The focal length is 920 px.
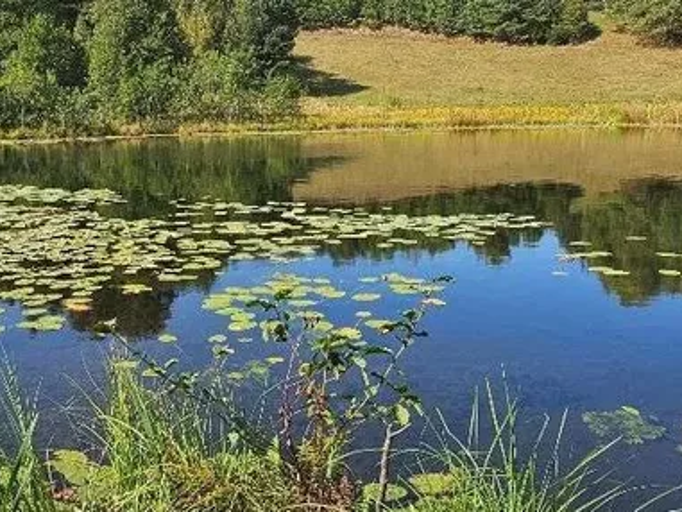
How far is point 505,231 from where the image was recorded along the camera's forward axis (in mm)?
14165

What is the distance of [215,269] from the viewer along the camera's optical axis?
1077cm

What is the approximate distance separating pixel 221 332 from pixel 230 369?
1.21 metres

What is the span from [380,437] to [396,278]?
188 inches

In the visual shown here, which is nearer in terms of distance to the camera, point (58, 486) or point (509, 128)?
point (58, 486)

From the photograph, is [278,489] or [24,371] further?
[24,371]

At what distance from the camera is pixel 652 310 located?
9255 millimetres

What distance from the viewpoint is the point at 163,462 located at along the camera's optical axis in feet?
12.3

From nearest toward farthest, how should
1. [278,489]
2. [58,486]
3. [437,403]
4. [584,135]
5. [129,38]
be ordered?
[278,489], [58,486], [437,403], [584,135], [129,38]

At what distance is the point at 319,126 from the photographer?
150 ft

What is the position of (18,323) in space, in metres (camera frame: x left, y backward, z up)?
(2.89, -7.97, -0.60)

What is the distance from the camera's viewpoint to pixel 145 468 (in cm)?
374

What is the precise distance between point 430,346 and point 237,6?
6224cm

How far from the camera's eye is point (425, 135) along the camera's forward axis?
4139 cm

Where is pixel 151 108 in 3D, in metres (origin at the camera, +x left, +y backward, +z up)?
(9.22, -43.82, 7.15)

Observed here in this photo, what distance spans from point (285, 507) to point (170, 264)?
7536 millimetres

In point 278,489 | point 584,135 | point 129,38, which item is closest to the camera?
point 278,489

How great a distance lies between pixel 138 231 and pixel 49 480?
9.43 metres

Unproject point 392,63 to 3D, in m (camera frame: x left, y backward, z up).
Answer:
(-3.67, -69.30, 14.27)

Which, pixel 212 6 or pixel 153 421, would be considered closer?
pixel 153 421

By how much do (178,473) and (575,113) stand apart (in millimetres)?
44283

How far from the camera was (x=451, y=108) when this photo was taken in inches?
1894

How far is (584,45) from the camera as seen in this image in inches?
2910
